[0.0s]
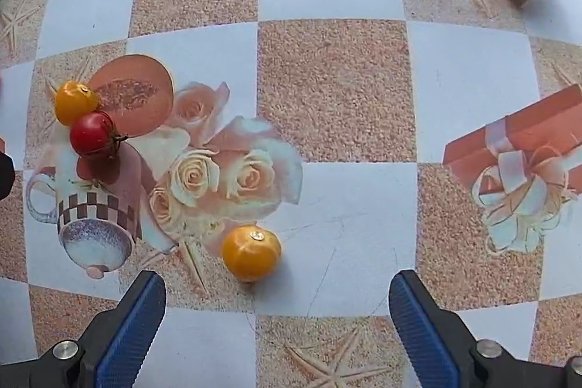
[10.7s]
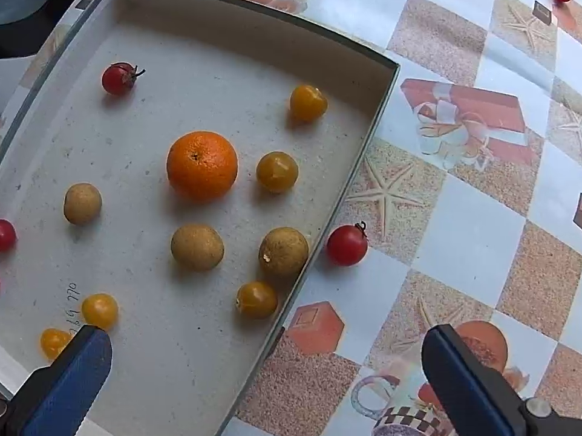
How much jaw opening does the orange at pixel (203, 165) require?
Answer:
Approx. 3.8 cm.
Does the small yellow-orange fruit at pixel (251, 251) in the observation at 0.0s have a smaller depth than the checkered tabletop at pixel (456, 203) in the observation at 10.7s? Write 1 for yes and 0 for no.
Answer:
1
